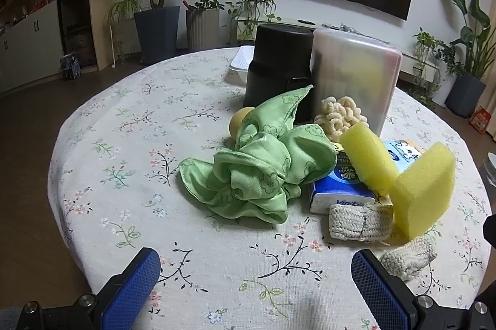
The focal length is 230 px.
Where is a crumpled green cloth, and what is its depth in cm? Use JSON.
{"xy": [260, 166], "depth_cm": 14.2}
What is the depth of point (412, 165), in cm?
14.3
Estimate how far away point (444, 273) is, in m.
0.145
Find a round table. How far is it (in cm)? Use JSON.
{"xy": [113, 177], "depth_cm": 19.5}
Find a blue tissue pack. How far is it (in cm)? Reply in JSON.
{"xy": [336, 188], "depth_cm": 17.1}
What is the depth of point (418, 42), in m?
1.553
